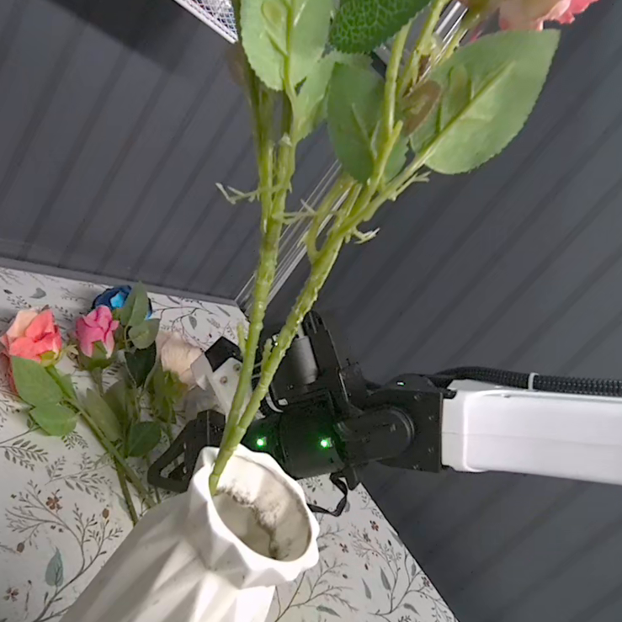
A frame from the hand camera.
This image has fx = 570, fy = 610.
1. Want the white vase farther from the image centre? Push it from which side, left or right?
right
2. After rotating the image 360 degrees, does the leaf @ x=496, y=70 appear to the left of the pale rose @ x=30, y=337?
no
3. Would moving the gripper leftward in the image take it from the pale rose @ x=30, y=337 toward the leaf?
no
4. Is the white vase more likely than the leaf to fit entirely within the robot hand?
no
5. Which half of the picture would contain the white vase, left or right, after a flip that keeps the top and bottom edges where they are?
right
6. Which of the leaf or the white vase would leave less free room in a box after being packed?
the white vase
